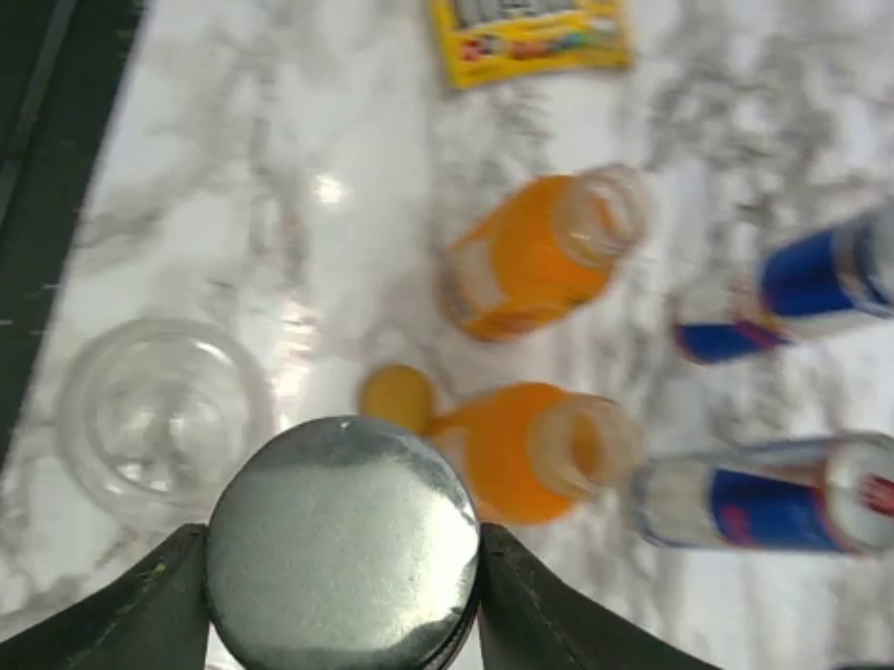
Would light from a torch held at the orange bottle at pixel column 546, row 252 have to travel left or right across the picture to reach the silver-grey round lid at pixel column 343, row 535? Answer: left
Is it true that the silver-grey round lid is closer to the camera than the orange bottle at pixel column 546, row 252? Answer: yes
Working rightmost-first in the camera view, which should be grasped before the other, the silver-grey round lid or the orange bottle at pixel column 546, row 252? Answer: the orange bottle
If the camera's far clipping plane were pulled steadily inward, which of the yellow candy packet at pixel column 499, row 31 or the silver-grey round lid would get clipped first? Answer: the yellow candy packet
